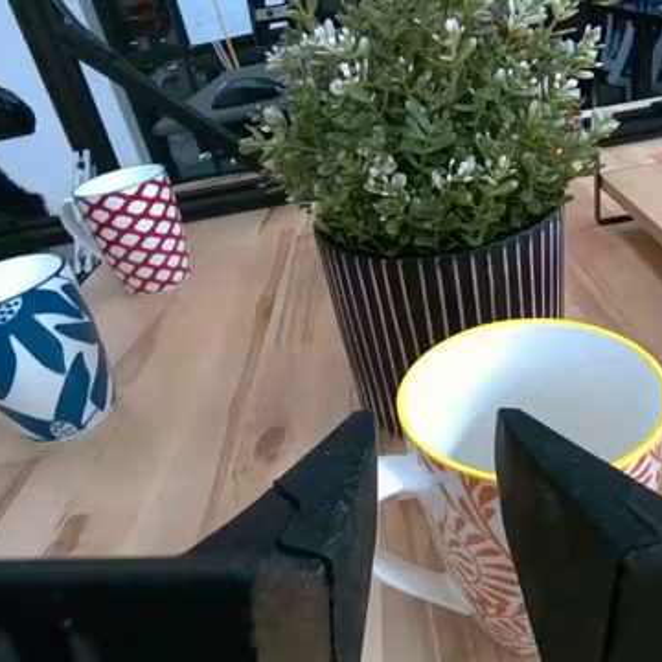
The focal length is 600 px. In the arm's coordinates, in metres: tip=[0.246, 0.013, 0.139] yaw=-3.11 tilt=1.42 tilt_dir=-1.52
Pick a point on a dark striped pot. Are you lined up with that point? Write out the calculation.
Dark striped pot: at (440, 308)
Where the gripper would land, going straight down: below the image
Offset right in the image ≈ 0.006 m
Offset up in the image ≈ 0.160 m
Image right, in the arm's axes = (cos(yaw), sin(yaw)) = (cos(-3.11), sin(-3.11)) = (-1.000, -0.032)
Image up, in the arm's axes = (-sin(yaw), cos(yaw)) = (0.032, -1.000)
Move = offset right × image right + offset up × image up = 0.006 × (-1.000, -0.032) + 0.160 × (0.032, -1.000) = (-0.001, -0.160) m
Target = tip + move = (0.246, 0.013) + (-0.001, -0.160) = (0.245, -0.147) m
Distance to move = √((-0.001)² + (-0.160)²) = 0.160 m
Lined up (within 0.02 m)? 0.160 ≥ 0.02, so no
